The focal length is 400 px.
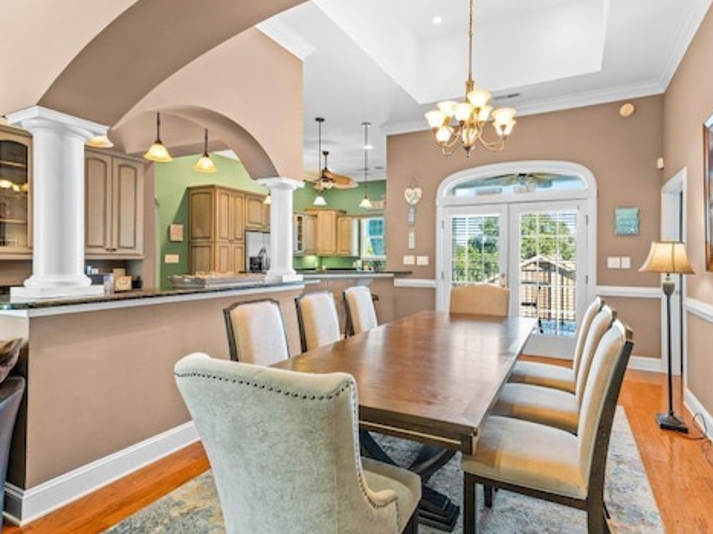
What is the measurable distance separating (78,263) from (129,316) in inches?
15.0

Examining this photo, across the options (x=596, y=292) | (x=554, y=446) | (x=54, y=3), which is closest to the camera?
(x=554, y=446)

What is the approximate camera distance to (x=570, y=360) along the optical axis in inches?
172

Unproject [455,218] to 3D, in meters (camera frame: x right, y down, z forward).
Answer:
(1.33, -0.63, 5.10)

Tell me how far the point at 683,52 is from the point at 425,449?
3.73 metres

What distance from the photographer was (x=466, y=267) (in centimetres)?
504

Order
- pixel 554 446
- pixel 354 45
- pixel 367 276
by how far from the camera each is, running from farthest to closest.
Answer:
1. pixel 367 276
2. pixel 354 45
3. pixel 554 446

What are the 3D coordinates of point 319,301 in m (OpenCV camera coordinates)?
(-0.22, 0.23, 2.75)

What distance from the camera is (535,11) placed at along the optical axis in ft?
12.5

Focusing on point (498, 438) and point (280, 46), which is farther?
point (280, 46)

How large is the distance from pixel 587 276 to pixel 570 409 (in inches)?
112

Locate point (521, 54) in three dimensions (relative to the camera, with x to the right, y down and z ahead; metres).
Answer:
(1.74, -2.23, 3.93)

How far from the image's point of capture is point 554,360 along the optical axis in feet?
14.6

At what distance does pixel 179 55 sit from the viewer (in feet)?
7.35

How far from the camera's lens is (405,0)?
12.2 feet

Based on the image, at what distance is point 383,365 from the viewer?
1806 mm

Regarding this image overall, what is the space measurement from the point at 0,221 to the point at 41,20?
260cm

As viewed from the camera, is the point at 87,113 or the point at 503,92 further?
the point at 503,92

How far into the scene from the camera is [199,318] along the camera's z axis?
2.88 metres

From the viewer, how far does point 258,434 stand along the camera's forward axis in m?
0.96

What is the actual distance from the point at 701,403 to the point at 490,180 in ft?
10.4

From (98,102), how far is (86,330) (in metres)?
1.22

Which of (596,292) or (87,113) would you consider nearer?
(87,113)
